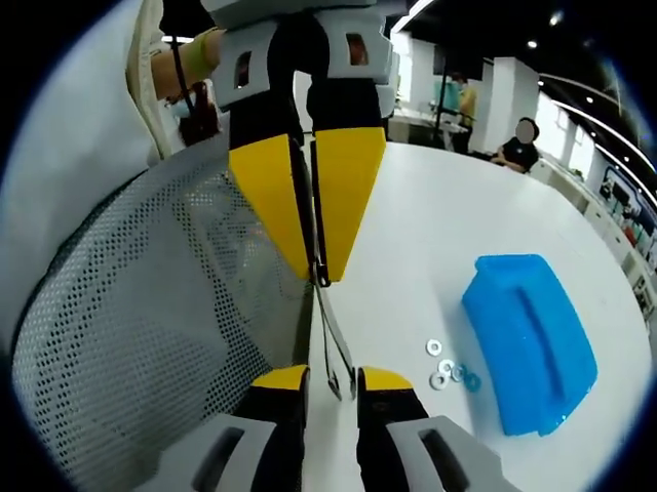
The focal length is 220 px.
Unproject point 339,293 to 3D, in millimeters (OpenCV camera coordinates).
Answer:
(7, 30, 202)

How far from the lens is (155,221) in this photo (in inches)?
4.47

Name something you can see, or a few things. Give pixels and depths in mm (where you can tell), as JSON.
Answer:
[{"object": "blue container", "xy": [529, 339]}, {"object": "tweezers", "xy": [325, 323]}, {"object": "tabletop", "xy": [431, 227], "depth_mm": 281}, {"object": "washers", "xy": [443, 367], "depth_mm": 146}]

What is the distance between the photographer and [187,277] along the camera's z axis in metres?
0.149

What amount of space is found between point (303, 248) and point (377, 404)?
6.3cm

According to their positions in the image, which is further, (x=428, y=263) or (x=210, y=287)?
(x=428, y=263)

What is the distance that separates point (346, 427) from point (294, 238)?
13.7cm

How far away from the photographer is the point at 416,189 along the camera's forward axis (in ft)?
1.202

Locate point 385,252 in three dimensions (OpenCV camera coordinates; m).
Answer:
(0.062, -0.011, 0.242)

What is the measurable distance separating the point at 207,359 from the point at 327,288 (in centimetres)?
12.7

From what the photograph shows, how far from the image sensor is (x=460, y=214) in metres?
0.311

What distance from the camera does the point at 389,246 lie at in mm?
250

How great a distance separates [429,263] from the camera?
0.229 metres

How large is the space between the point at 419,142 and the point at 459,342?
261.2cm

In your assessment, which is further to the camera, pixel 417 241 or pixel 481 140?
pixel 481 140

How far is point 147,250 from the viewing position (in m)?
0.108

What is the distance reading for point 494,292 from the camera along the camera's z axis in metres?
0.140

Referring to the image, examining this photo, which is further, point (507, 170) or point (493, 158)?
point (493, 158)
